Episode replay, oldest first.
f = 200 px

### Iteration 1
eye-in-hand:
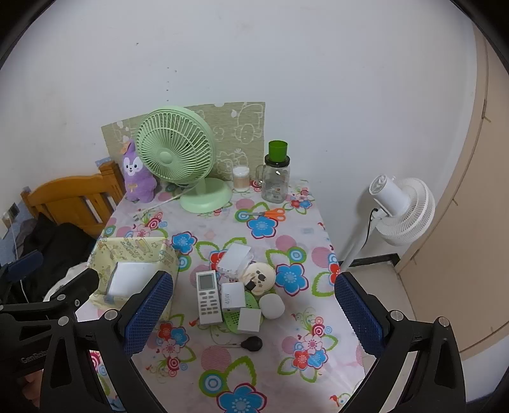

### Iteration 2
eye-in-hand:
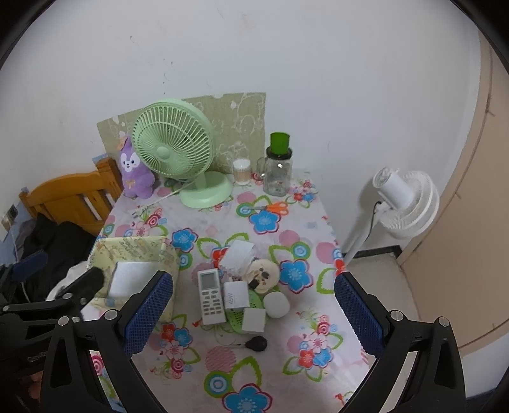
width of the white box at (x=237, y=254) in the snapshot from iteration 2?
approximately 5.9 centimeters
